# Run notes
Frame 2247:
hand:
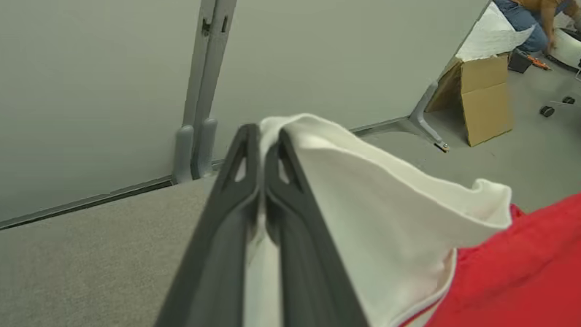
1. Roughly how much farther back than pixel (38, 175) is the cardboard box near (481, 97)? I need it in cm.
76.2
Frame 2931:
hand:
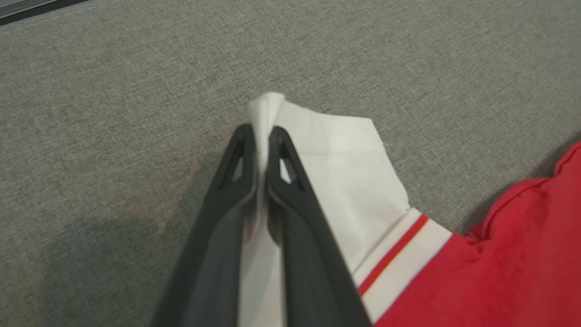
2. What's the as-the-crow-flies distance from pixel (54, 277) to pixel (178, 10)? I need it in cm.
10.7
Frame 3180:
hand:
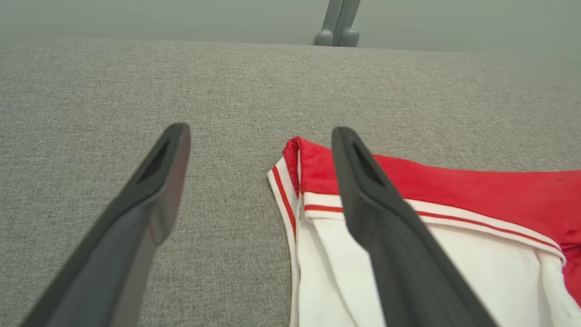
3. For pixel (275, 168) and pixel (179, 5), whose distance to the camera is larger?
pixel (179, 5)
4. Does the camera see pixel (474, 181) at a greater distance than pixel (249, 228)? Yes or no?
Yes.
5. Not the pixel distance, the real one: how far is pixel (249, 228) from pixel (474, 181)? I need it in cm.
15.6
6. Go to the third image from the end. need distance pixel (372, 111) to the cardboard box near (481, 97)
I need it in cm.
52.1
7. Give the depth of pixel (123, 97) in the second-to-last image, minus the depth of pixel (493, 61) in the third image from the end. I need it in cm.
-118.3
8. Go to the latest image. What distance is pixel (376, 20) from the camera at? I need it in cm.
62.1
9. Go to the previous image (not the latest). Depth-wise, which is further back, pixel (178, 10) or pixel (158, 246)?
pixel (178, 10)
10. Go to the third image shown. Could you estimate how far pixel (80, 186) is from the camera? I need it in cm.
19.2
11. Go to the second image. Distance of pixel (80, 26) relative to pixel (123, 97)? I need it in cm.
3.5
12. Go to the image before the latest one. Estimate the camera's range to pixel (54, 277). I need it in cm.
10.5
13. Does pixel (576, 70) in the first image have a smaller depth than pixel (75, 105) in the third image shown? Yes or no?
No.
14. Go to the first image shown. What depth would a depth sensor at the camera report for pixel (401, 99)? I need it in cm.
107.9
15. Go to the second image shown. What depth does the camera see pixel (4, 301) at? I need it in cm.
9.7
